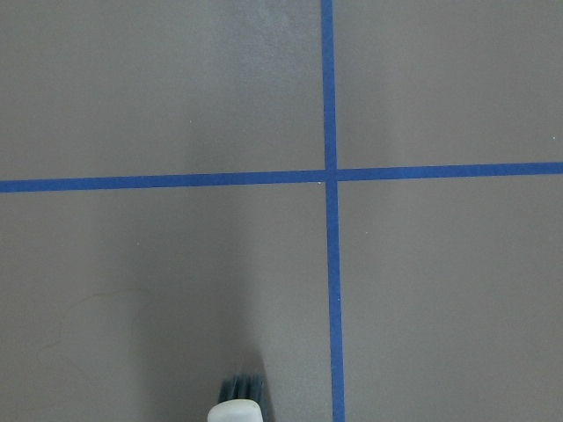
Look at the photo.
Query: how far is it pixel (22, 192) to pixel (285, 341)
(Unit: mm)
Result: 250
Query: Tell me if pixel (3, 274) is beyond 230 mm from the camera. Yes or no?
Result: Yes.
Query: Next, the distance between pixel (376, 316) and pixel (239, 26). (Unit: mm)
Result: 265
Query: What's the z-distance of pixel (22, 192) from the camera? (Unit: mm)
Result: 336
